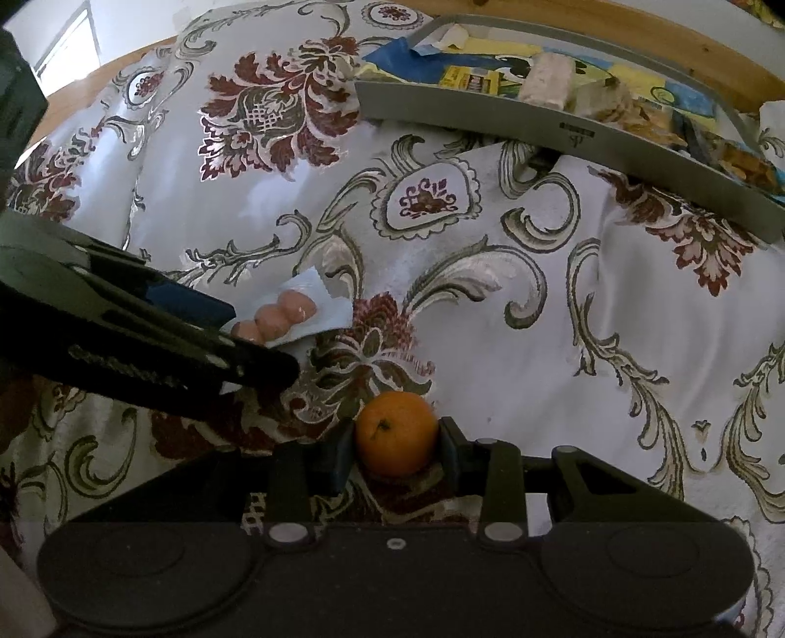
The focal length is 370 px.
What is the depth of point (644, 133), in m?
0.18
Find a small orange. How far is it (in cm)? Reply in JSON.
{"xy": [396, 430], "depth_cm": 13.1}
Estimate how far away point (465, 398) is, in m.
0.18
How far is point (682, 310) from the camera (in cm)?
16.2
